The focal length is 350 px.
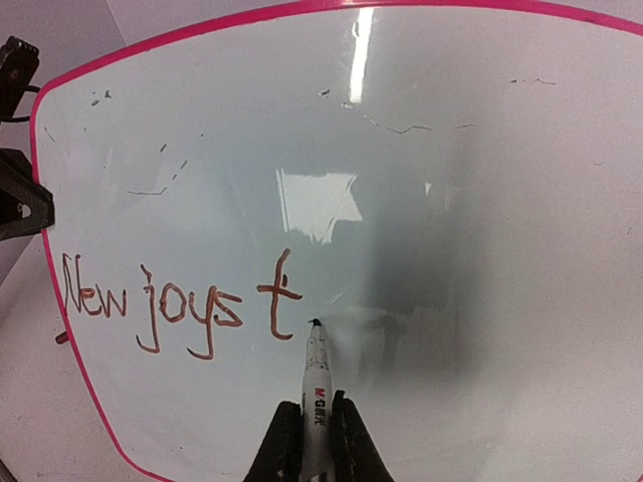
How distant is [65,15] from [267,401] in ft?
2.632

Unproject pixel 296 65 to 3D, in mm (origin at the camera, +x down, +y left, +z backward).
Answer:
(-68, 7, -122)

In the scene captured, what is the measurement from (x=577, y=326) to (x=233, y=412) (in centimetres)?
18.0

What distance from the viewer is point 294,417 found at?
81mm

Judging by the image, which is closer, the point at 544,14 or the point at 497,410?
the point at 544,14

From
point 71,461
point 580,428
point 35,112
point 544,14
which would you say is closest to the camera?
point 544,14

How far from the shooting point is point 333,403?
8.9 cm

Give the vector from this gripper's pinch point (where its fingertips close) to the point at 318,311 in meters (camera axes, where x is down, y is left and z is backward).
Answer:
(-0.022, 0.000, -0.052)

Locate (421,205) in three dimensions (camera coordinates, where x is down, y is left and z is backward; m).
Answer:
(-0.014, -0.040, -0.126)

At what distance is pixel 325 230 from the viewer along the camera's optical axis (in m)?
0.137

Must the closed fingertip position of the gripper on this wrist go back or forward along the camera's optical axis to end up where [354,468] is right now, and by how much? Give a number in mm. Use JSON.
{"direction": "back", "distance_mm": 33}

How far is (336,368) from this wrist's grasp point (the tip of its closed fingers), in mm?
59

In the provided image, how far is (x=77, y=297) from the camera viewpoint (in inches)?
7.17

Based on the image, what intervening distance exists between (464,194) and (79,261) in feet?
0.672

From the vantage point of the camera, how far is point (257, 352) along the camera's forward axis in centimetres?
15.9

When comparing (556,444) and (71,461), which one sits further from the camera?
(71,461)

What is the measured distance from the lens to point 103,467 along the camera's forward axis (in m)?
0.251

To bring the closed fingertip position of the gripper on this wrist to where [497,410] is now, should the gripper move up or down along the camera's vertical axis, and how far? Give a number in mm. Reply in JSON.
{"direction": "down", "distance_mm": 30}

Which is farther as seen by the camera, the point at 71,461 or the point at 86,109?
the point at 71,461

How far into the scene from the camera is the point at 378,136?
12.3 centimetres

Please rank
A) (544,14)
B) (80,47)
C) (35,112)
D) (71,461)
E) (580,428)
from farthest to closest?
(80,47) > (71,461) > (35,112) > (580,428) > (544,14)

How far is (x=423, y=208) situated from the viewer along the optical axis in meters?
0.126

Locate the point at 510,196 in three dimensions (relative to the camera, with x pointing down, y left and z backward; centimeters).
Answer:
(-1.8, -7.5, -11.7)

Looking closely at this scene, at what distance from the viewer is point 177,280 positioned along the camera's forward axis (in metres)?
0.159

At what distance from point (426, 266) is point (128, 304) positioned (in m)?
0.155

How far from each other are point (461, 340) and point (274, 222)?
0.094 metres

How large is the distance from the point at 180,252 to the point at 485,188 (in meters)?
0.135
